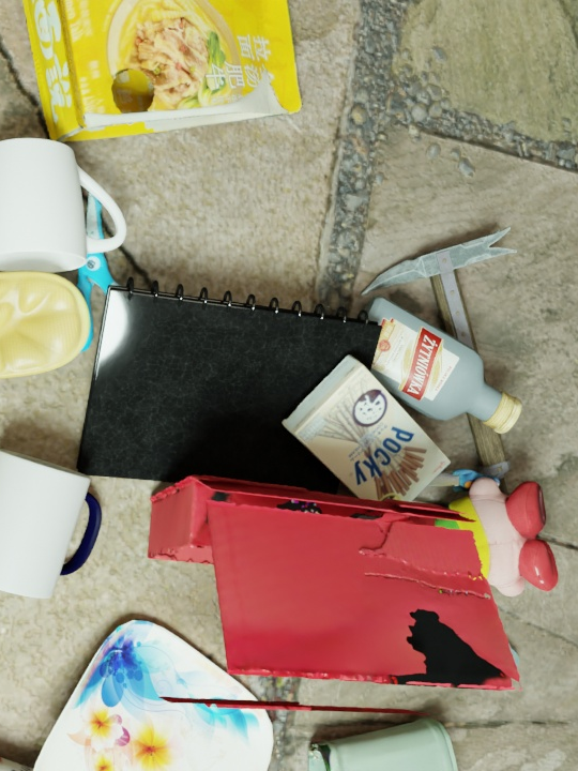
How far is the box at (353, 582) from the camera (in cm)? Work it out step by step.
Edges: (148, 556), (553, 558)
True span ≈ 29.5 cm
Span in the image = √((553 - 148)² + (558 - 556)²) = 405 px
Focal length ≈ 980 px
Distance = focal length · true span / span in the image = 980 · 29.5 / 405 = 71.4 cm
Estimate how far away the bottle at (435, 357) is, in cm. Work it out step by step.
Edges: (367, 316), (520, 414)
True span ≈ 16.0 cm
Span in the image = √((520 - 367)² + (414 - 316)²) = 182 px
Distance = focal length · true span / span in the image = 980 · 16.0 / 182 = 86.2 cm
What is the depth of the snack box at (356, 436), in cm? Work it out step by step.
Edges: (316, 385), (421, 491)
True span ≈ 12.8 cm
Span in the image = √((421 - 316)² + (491 - 385)²) = 149 px
Distance = focal length · true span / span in the image = 980 · 12.8 / 149 = 84.2 cm
